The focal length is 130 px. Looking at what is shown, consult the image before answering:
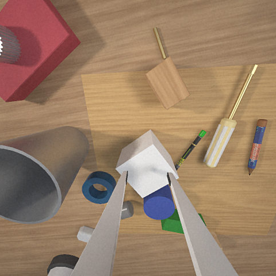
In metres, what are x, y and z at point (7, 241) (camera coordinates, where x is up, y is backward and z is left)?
(-0.243, -0.315, 0.307)

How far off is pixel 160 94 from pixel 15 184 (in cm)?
19.7

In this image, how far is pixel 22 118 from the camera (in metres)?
0.206

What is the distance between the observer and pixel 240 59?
16.8 centimetres

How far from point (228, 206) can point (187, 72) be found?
247 millimetres

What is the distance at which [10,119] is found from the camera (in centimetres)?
20.7

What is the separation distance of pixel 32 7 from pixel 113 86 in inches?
4.21

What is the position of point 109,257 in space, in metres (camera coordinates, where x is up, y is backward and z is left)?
(-0.062, -0.069, 0.014)

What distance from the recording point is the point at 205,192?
0.241 m

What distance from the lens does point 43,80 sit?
0.186 metres

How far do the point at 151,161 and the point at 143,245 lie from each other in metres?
0.256

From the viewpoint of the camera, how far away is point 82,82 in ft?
0.603

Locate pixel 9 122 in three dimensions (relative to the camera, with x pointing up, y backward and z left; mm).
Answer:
(25, -209, 201)

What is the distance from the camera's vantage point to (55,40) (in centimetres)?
14.4

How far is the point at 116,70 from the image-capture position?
0.177 meters

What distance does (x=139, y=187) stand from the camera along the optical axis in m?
0.174

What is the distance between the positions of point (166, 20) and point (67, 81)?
14.5 cm
